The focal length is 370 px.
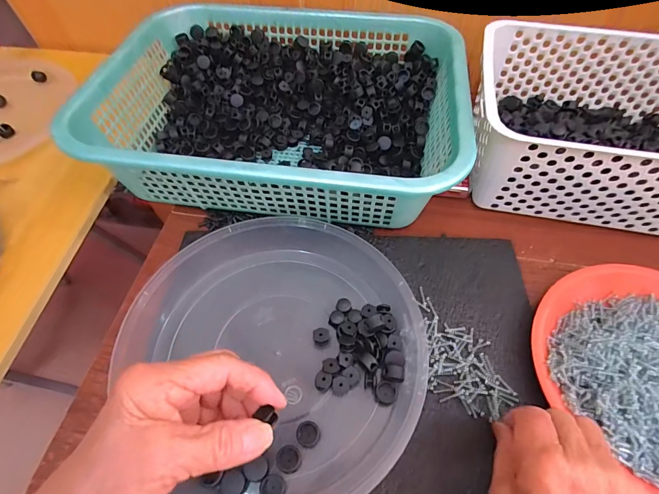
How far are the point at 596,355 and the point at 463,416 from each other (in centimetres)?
11.5

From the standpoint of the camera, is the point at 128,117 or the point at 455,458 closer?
the point at 455,458

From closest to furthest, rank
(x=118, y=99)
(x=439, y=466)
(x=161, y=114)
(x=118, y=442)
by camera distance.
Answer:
(x=118, y=442)
(x=439, y=466)
(x=118, y=99)
(x=161, y=114)

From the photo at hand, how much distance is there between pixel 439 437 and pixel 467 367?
0.060 metres

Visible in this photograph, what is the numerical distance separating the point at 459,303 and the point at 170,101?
425 mm

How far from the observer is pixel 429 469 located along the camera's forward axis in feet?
0.873

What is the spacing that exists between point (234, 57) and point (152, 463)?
47.2cm

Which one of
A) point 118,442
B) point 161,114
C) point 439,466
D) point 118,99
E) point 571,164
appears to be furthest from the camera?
point 161,114

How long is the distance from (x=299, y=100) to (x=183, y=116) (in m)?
0.151

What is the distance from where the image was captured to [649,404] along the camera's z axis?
263 millimetres

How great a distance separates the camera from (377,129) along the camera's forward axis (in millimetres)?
434

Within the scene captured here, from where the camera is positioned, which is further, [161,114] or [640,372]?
[161,114]

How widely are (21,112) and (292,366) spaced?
0.540 m

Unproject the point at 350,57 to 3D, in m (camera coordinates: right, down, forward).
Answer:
(0.027, -0.241, 0.464)

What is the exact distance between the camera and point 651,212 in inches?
13.76

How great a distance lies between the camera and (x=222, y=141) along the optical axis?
0.453m

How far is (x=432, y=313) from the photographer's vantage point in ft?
1.077

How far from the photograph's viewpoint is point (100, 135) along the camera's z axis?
15.05 inches

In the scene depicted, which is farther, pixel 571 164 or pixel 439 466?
pixel 571 164

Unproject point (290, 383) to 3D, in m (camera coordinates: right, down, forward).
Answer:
(-0.032, 0.112, 0.299)

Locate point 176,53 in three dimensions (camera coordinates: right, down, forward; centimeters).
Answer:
(-20.1, -25.4, 48.0)

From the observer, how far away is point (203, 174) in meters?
0.346

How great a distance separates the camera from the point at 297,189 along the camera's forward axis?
0.341 meters
